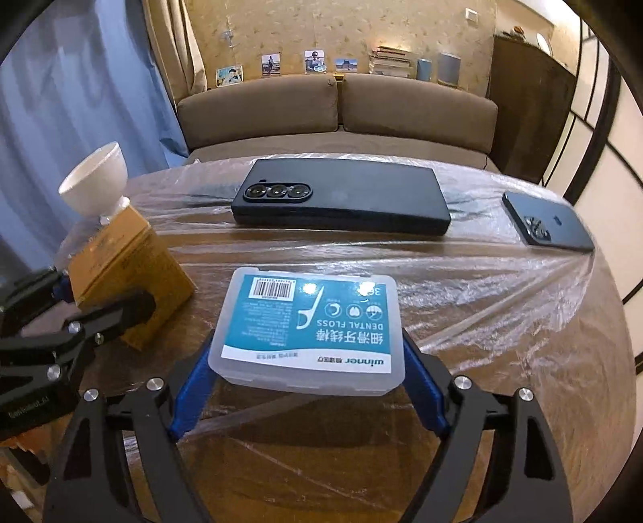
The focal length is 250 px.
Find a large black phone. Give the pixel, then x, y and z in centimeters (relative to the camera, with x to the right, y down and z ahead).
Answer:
(341,200), at (2.1, -4.8, 16.1)

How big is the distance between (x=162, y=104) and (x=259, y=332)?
156.5cm

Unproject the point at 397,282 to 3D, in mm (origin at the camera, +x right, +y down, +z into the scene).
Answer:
(51, 6, 140)

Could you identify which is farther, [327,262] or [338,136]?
[338,136]

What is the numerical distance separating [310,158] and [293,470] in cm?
21.6

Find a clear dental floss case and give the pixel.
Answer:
[309, 330]

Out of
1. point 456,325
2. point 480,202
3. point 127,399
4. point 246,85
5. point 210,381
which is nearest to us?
point 127,399

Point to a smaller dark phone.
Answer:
(551, 225)

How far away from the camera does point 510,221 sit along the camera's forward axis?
0.165 metres

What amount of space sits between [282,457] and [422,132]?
148.0 cm

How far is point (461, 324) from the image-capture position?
0.121 m

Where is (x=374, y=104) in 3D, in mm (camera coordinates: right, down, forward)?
(343, -885, 1060)

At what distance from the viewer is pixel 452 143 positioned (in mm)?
1115

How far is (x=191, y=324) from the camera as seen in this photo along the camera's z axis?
0.438 ft

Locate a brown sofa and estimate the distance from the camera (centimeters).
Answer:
(337, 108), 114.3 centimeters

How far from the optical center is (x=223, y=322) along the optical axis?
10.2 centimetres

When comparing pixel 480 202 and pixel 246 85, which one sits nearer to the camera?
pixel 480 202

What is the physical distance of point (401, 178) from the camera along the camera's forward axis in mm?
173

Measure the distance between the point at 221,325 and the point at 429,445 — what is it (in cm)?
11.3

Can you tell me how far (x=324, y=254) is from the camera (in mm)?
156

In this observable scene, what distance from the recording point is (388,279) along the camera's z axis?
11.2 centimetres
